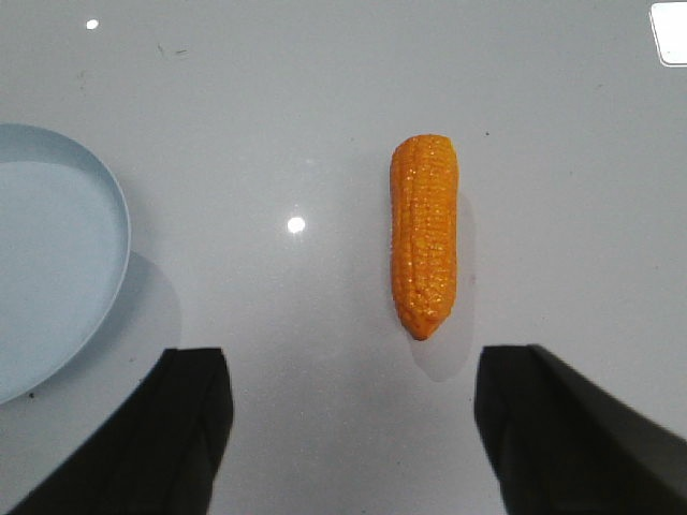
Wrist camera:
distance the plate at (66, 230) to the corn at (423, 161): 26.3 centimeters
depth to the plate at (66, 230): 39.0 centimeters
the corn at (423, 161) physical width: 3.7 centimeters
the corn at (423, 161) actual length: 13.0 centimeters
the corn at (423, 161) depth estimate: 32.9 centimeters
